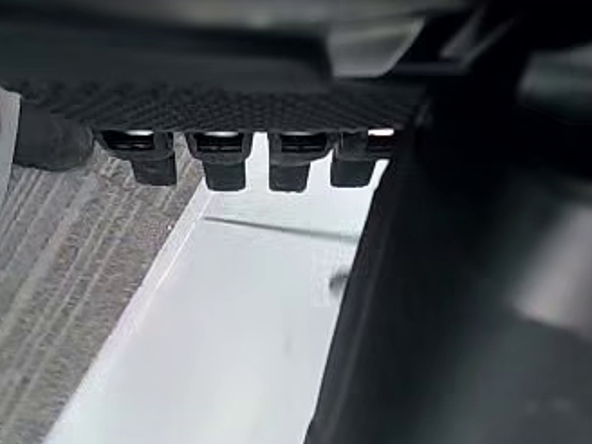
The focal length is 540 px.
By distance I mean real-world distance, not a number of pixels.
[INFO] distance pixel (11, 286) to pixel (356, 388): 22.6 inches
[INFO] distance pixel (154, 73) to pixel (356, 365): 1.6 inches
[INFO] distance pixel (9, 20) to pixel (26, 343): 22.9 inches
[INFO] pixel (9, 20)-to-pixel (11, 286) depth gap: 19.3 inches
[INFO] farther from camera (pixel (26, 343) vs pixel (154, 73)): pixel (26, 343)
